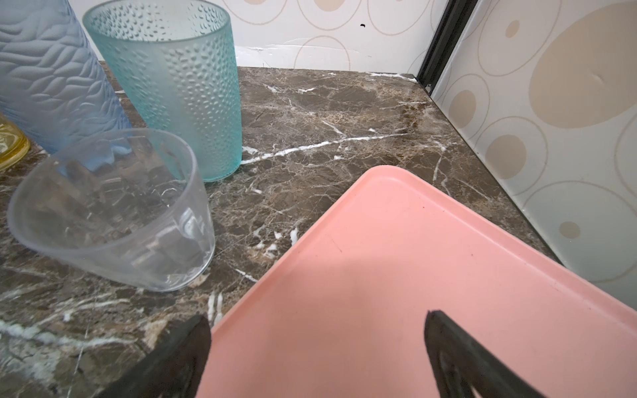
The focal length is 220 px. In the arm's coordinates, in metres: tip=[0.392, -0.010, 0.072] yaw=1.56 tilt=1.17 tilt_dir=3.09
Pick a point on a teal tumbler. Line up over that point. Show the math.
Teal tumbler: pixel (164, 43)
Where the gripper would land: (307, 348)
Offset right in the image ~ -0.086 m
Offset up in the image ~ 0.117 m
Image right, in the arm's axes = (cos(yaw), sin(yaw)) = (cos(1.56), sin(1.56)) = (0.011, 1.000)
Image up, in the arm's axes = (-sin(yaw), cos(yaw)) = (-1.000, 0.011)
Move = offset right * image right + offset up * image up = -0.086 * (0.011, 1.000) + 0.117 * (-1.000, 0.011) = (-0.118, -0.085) m
Target = tip + move = (0.392, -0.010) + (-0.118, -0.085) = (0.274, -0.095) m
Distance to move = sqrt((-0.118)**2 + (-0.085)**2) = 0.145 m
Lined up before the move (within 0.02 m)? 0.145 >= 0.02, so no
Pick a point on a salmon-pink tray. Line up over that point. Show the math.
Salmon-pink tray: pixel (399, 254)
Where the gripper would land: (307, 348)
Offset right in the image ~ 0.075 m
Offset up in the image ~ 0.062 m
Image right, in the arm's axes = (cos(yaw), sin(yaw)) = (cos(1.56), sin(1.56)) = (0.011, 1.000)
Image up, in the arm's axes = (-sin(yaw), cos(yaw)) = (-1.000, 0.011)
Move = offset right * image right + offset up * image up = 0.075 * (0.011, 1.000) + 0.062 * (-1.000, 0.011) = (-0.061, 0.076) m
Target = tip + move = (0.392, -0.010) + (-0.061, 0.076) = (0.331, 0.066) m
Distance to move = sqrt((-0.061)**2 + 0.076**2) = 0.097 m
Lined up before the move (within 0.02 m)? 0.097 >= 0.02, so no
